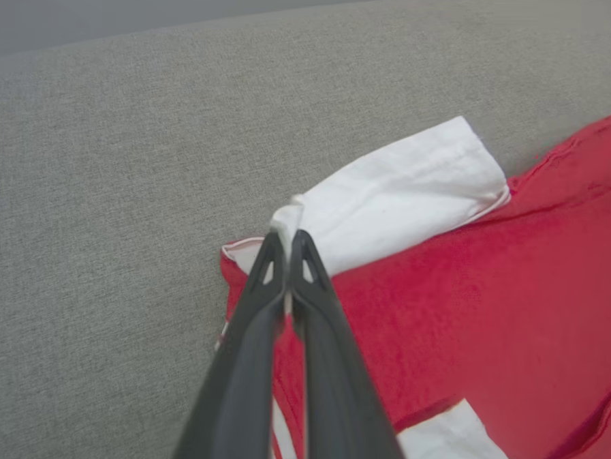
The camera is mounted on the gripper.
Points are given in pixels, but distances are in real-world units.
A straight line from point (369,65) to point (357,82) would be 2.7 centimetres long.
For point (369,65) versus point (37,247), the deeper object is point (369,65).
From the camera's viewpoint, the farther of point (146,439) and point (575,114) is point (575,114).
Depth comparison of point (357,82) and point (98,169): the farther is point (357,82).
The vector from point (325,161) to point (37,247) has a length of 19.9 centimetres.
The scene depth at point (325,161) is 24.8 centimetres.
Point (146,439) lies at a distance from point (98,169) of about 16.9 centimetres.
